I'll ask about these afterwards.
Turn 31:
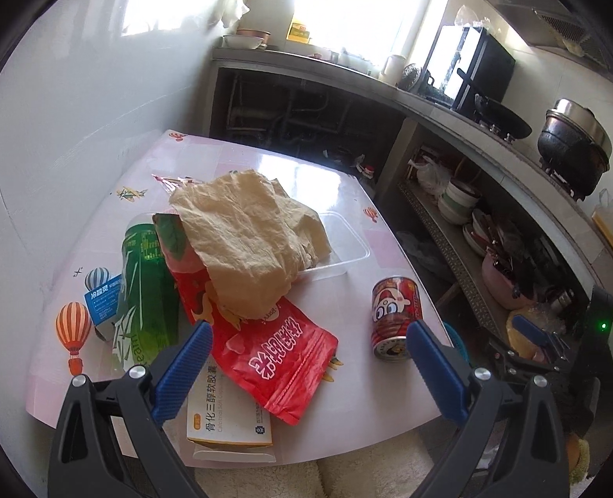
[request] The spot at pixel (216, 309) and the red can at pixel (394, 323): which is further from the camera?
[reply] Between the spot at pixel (216, 309) and the red can at pixel (394, 323), the object deeper in the scene is the red can at pixel (394, 323).
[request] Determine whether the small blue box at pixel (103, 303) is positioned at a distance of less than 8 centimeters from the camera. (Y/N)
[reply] N
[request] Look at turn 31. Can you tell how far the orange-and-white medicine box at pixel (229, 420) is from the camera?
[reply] The scene depth at the orange-and-white medicine box at pixel (229, 420) is 15.0 centimeters.
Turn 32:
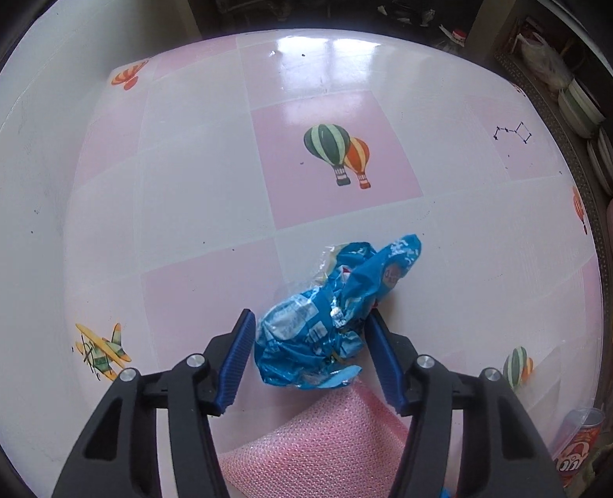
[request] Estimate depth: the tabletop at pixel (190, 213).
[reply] From where the picture was taken, the tabletop at pixel (190, 213) is about 13.7 centimeters away.
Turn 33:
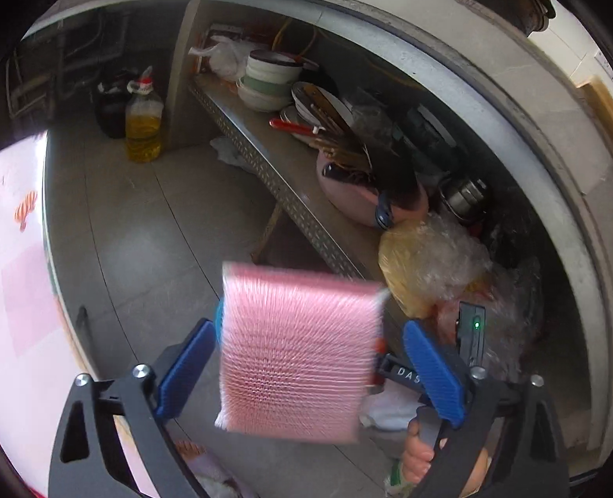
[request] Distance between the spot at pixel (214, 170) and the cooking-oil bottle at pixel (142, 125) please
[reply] A string stretched from the spot at pixel (214, 170) to the cooking-oil bottle at pixel (142, 125) would measure 36.4 centimeters.
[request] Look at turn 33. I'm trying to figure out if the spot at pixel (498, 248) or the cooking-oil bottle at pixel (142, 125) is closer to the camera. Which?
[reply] In the depth comparison of the spot at pixel (498, 248) and the cooking-oil bottle at pixel (142, 125), the closer one is the spot at pixel (498, 248).
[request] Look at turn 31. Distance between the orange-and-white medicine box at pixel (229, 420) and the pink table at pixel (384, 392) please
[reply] In the real scene, the orange-and-white medicine box at pixel (229, 420) and the pink table at pixel (384, 392) are separated by 16.4 centimeters, point to point.
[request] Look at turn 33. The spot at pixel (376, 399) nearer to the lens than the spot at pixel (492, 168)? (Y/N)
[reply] N
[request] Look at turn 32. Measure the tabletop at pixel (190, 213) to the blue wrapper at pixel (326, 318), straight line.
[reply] Going straight from the tabletop at pixel (190, 213) to the blue wrapper at pixel (326, 318) covers 10.4 centimeters.
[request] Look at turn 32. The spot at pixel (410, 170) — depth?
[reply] The photo places the spot at pixel (410, 170) at a depth of 13.9 centimeters.
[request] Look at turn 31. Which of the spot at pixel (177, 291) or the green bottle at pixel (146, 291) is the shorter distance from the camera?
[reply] Of the spot at pixel (177, 291) and the green bottle at pixel (146, 291), the lower depth value goes to the green bottle at pixel (146, 291).
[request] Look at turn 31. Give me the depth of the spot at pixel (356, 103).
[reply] The spot at pixel (356, 103) is at a depth of 128.1 centimeters.
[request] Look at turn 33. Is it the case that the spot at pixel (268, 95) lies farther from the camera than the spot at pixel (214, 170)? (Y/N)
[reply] N
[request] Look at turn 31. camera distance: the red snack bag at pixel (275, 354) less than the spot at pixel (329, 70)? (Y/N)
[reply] Y
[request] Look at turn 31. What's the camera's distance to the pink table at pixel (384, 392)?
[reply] The pink table at pixel (384, 392) is at a depth of 21.8 centimeters.
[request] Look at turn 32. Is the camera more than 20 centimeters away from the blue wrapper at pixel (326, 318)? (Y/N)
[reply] N
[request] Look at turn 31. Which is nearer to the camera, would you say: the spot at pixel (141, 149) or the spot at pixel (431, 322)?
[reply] Of the spot at pixel (141, 149) and the spot at pixel (431, 322), the one in front from the camera's view is the spot at pixel (431, 322).
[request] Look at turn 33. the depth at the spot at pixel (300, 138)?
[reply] The spot at pixel (300, 138) appears at a camera distance of 53.3 centimeters.
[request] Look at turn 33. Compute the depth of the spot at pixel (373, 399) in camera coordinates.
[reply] Relative to the camera, the spot at pixel (373, 399) sits at a depth of 57.7 centimeters.
